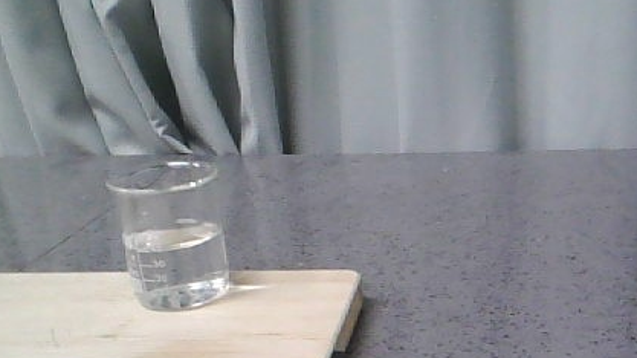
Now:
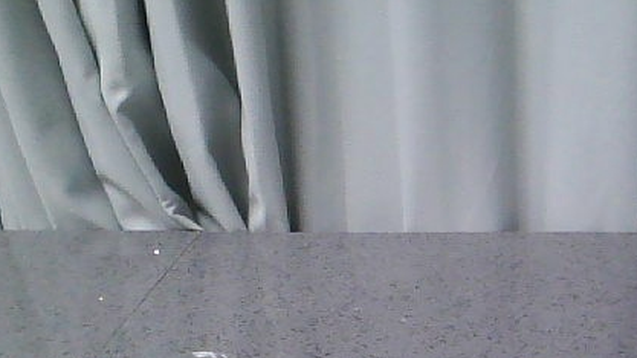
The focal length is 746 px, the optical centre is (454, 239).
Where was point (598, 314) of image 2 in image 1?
[601, 200]
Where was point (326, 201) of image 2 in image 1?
[320, 126]
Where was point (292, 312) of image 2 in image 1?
[281, 204]
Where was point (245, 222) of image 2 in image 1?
[237, 145]
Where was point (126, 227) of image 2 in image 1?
[114, 152]
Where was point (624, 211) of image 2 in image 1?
[627, 133]
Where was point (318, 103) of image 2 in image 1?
[312, 20]
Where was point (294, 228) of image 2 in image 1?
[287, 151]
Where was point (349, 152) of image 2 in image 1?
[343, 72]
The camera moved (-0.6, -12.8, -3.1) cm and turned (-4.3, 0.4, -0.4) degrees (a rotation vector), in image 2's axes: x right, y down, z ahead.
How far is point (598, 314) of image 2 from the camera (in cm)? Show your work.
Same point in image 1: (601, 200)
Lens distortion: small
Without the rotation = (601, 200) rotated by (4.3, -0.4, 0.4) degrees = (597, 145)
Disparity in y = 145 − 314 = -169 px
Pixels from centre = 145 − 239 = -94 px
Depth = (focal length × move down − pixels from centre × move ahead) / disparity = (746 × (-12.8) − (-94) × (-3.1)) / (-169) = (-9548.8 − 291.4) / (-169) = -9840.2 / (-169) = 58.2 cm
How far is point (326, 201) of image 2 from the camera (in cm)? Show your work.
Same point in image 1: (320, 126)
Lens distortion: small
Without the rotation = (320, 126) rotated by (4.3, -0.4, 0.4) degrees = (314, 67)
Disparity in y = 67 − 201 = -134 px
Pixels from centre = 67 − 239 = -172 px
Depth = (focal length × move down − pixels from centre × move ahead) / disparity = (746 × (-12.8) − (-172) × (-3.1)) / (-134) = (-9548.8 − 533.2) / (-134) = -10082 / (-134) = 75.2 cm
